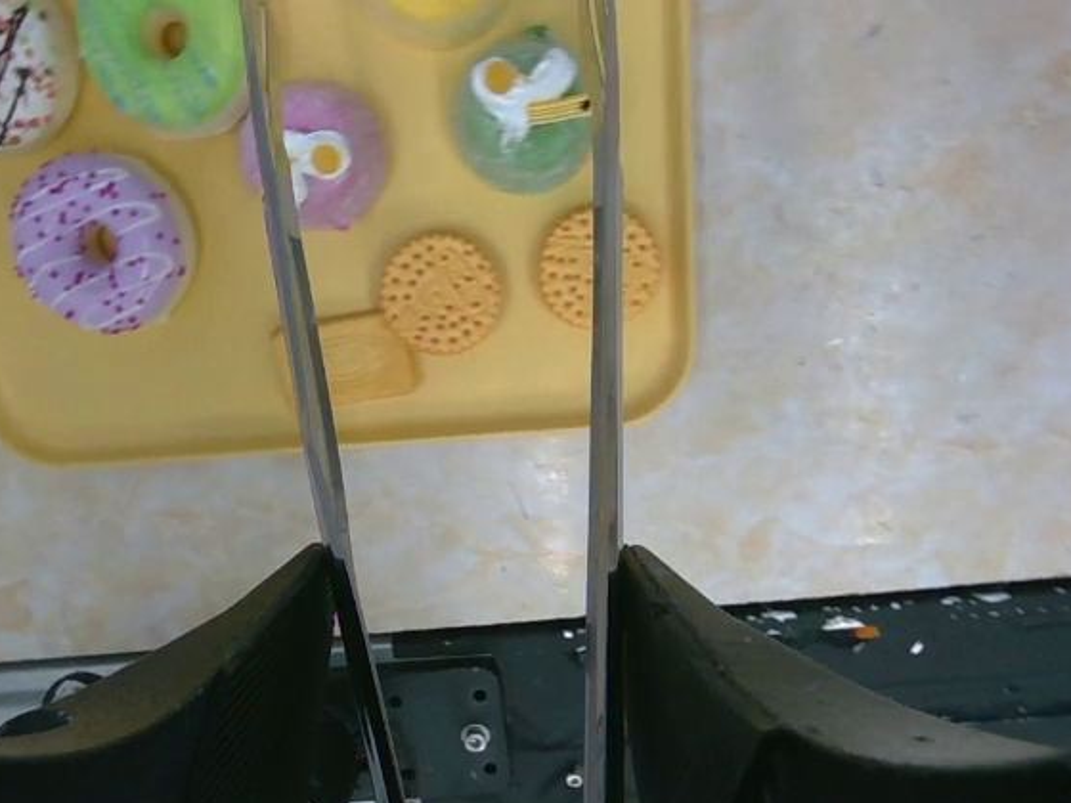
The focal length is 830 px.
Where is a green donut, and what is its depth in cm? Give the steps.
Location: (176, 90)
Edge pixels: (88, 67), (243, 67)
Apparent size = 243 - 88 = 155 px
Real size ≈ 5.5 cm
Distance from the camera = focal length × real size / apparent size = 830 × 5.5 / 155 = 29.5 cm
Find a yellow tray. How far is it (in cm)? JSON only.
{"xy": [165, 390], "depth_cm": 36.1}
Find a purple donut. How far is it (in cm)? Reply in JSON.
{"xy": [322, 106], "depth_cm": 29.8}
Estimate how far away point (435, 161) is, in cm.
32.6
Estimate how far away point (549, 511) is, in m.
0.37
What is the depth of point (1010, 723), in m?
0.38
